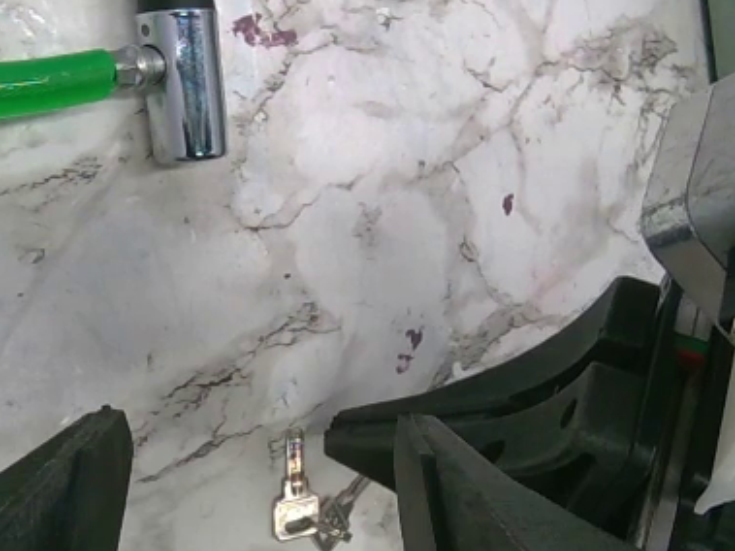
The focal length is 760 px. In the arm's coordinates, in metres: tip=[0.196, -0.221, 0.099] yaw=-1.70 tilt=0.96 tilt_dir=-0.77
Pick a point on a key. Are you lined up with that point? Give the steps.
Key: at (293, 503)
Spot straight below the gripper: (70, 366)
Error right in the image: about 0.084 m
Error up in the image: about -0.063 m
Image right, in the arm's axes = (cos(yaw), sin(yaw)) = (cos(-1.70), sin(-1.70)) = (-0.129, -0.992)
Image up, in the arm's axes = (-sin(yaw), cos(yaw)) = (0.992, -0.129)
Move = error right * image right + error up * image up = 0.084 * (-0.129, -0.992) + (-0.063) * (0.992, -0.129) = (-0.073, -0.075) m
Target = tip + move = (0.196, -0.221) + (-0.073, -0.075) = (0.123, -0.296) m
Distance to move = sqrt((-0.073)^2 + (-0.075)^2) = 0.105 m
Lined up (within 0.02 m)? 0.105 >= 0.02, so no
